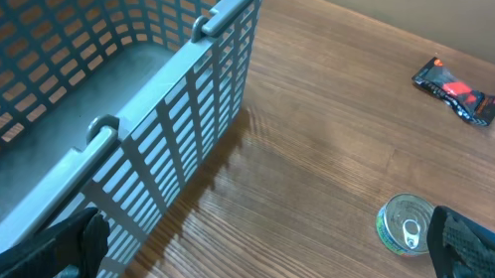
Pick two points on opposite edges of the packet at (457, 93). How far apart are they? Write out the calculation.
True size: about 13.9 cm
Endpoints: (420, 70), (494, 115)
Size in the image = sqrt((494 - 420)^2 + (115 - 70)^2) = 87 px
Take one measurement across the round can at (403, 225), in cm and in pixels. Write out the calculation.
True size: about 7.7 cm
Endpoints: (399, 254), (408, 193)
Size in the image = sqrt((408 - 399)^2 + (254 - 193)^2) = 62 px
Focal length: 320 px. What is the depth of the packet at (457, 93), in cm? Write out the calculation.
Depth = focal length * true size / size in the image = 320 * 13.9 / 87 = 51.1 cm
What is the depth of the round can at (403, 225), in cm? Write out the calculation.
Depth = focal length * true size / size in the image = 320 * 7.7 / 62 = 39.7 cm
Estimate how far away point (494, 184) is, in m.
0.476
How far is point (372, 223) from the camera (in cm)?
43.3
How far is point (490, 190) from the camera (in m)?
0.471
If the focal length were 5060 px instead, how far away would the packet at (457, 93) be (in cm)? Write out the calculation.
Depth = focal length * true size / size in the image = 5060 * 13.9 / 87 = 808.4 cm
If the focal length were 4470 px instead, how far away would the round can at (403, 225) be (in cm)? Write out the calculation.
Depth = focal length * true size / size in the image = 4470 * 7.7 / 62 = 555.1 cm
